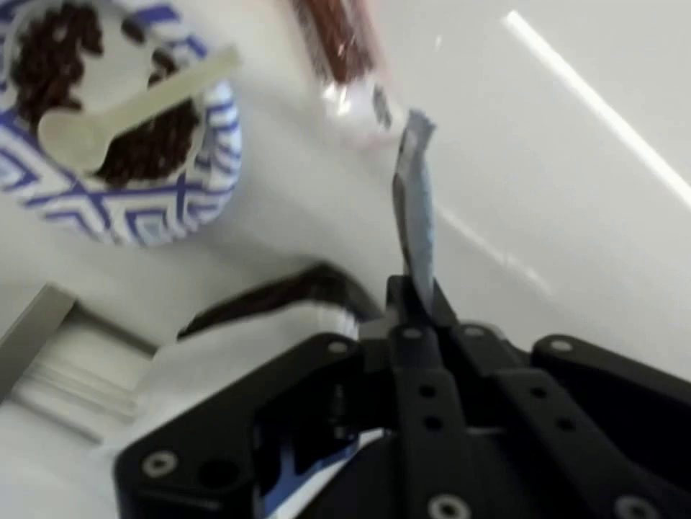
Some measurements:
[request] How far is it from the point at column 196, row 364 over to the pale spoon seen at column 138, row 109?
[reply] approx 5.7 inches
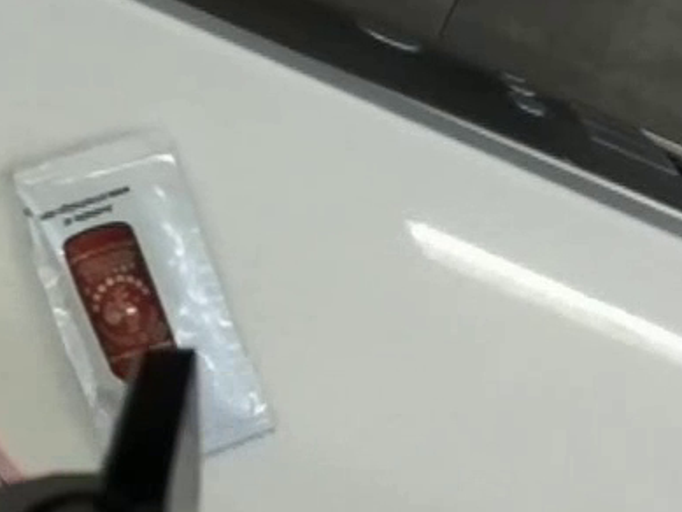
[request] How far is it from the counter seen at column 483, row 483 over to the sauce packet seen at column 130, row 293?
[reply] approx 3.6 inches
